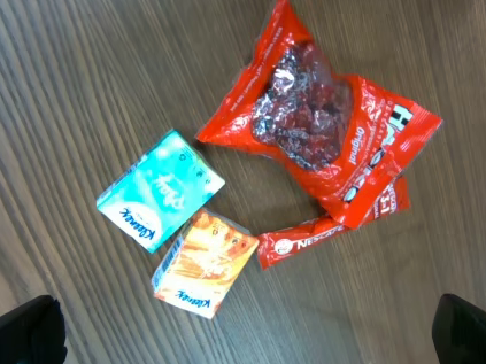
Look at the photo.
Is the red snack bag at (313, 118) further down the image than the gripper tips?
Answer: no
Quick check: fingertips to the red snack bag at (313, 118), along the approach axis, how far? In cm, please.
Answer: 17.9 centimeters
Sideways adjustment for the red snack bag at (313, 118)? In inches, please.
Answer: right: 1.7 inches
